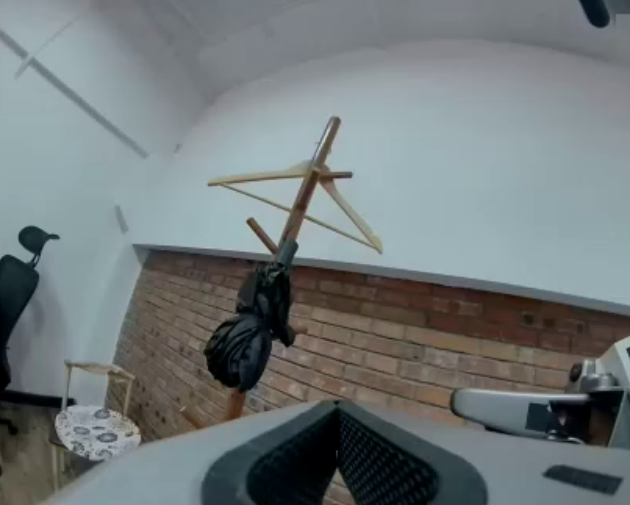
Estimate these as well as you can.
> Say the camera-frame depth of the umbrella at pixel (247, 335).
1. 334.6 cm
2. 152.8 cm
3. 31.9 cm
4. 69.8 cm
3
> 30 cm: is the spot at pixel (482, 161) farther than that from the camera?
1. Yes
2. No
1
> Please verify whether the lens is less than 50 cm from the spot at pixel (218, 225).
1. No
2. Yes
1
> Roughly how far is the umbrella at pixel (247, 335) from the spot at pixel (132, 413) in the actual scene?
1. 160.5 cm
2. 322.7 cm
1
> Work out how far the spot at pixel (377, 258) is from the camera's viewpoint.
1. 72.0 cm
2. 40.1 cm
1
